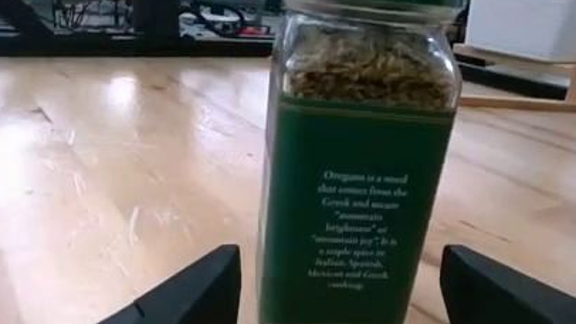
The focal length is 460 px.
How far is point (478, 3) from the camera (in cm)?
127.0
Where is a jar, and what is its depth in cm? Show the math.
Location: (356, 149)
Edge pixels: (265, 138), (446, 151)
Apparent size = √((446 − 265)² + (151 − 138)²) = 181 px
Real size ≈ 4.3 cm
Depth = focal length × real size ÷ apparent size = 460 × 4.3 ÷ 181 = 10.9 cm
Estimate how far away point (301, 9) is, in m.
0.102
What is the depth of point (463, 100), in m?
0.485
